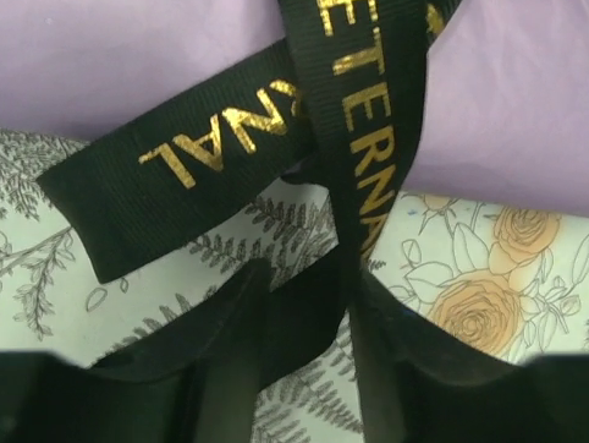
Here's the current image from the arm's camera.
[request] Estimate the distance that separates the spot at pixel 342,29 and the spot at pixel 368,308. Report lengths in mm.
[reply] 57 millimeters.
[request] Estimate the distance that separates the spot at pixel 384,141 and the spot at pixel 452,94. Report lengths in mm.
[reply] 26 millimeters.
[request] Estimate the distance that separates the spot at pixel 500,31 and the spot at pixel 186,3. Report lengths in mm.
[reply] 65 millimeters.
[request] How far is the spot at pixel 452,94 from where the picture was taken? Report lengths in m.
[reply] 0.103 meters.
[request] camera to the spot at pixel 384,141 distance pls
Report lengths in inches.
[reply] 3.5 inches.
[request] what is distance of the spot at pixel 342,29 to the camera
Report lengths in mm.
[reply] 77 millimeters.
